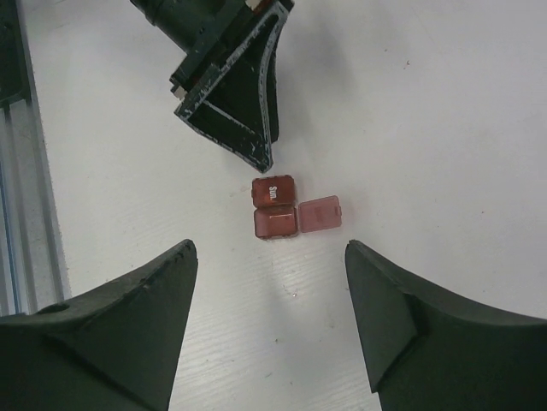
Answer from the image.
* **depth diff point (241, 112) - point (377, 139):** -87 mm
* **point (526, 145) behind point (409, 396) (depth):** 228 mm
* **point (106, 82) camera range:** 394 mm
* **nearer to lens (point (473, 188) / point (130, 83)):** point (473, 188)
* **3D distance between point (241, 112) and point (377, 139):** 154 mm
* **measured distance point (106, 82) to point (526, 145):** 457 mm
